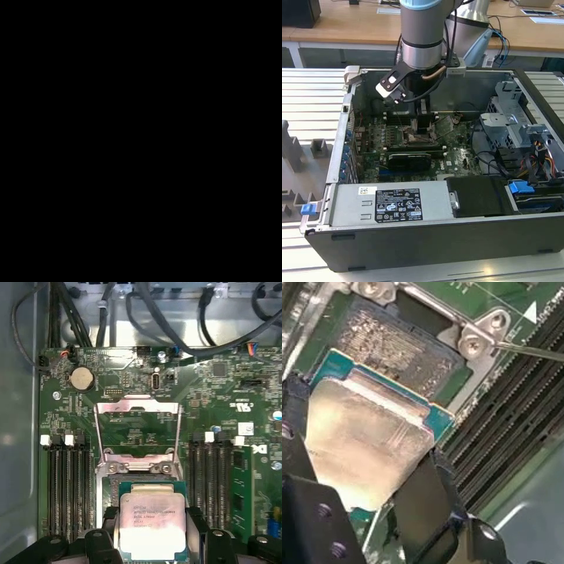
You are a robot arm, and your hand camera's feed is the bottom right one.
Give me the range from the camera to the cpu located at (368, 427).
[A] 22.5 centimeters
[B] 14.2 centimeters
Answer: B
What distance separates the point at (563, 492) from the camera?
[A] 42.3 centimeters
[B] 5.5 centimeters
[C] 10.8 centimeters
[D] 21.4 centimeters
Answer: D
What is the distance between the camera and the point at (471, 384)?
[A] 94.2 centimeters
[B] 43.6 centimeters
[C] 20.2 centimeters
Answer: C
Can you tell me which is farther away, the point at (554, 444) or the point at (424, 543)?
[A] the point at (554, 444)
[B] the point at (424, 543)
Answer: A
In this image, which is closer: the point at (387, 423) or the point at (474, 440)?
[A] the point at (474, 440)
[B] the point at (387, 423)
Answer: B
